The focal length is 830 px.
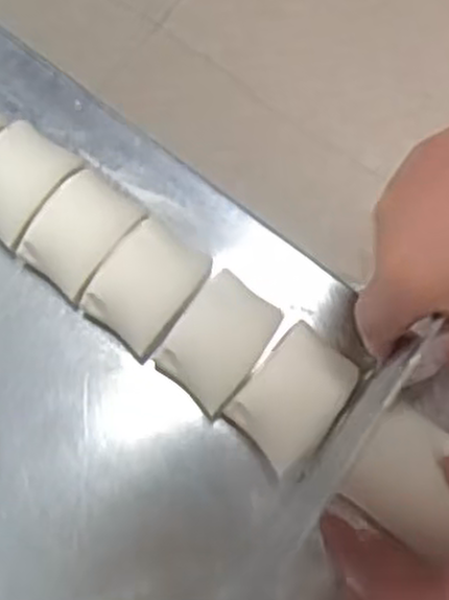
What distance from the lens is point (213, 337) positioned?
38.0cm

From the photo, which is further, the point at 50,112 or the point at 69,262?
the point at 50,112

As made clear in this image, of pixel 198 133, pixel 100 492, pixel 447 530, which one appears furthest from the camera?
pixel 198 133

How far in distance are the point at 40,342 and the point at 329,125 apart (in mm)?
911

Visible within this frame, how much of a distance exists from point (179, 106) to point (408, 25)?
0.38 meters

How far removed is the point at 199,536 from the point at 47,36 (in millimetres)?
992

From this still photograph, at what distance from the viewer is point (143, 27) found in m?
1.25

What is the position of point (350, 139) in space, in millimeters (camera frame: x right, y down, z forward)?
(185, -237, 1224)

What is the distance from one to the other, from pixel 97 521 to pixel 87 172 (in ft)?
0.54

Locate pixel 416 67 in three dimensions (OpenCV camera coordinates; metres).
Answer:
(0.290, -0.353, 1.258)

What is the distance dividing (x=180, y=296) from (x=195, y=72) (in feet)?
3.00

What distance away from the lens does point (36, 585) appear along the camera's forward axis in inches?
15.06

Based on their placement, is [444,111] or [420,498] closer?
[420,498]

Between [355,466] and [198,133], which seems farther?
[198,133]

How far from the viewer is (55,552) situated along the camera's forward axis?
0.39m

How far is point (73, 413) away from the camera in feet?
1.31

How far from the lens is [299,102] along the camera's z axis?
124.4 cm

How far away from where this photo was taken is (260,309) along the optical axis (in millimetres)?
392

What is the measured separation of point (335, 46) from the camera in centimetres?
127.0

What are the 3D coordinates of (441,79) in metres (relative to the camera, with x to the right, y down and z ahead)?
(0.323, -0.330, 1.245)

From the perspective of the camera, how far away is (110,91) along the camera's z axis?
1.21 meters

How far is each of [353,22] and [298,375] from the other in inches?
40.81

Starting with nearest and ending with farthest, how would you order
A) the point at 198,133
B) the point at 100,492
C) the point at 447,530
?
the point at 447,530
the point at 100,492
the point at 198,133
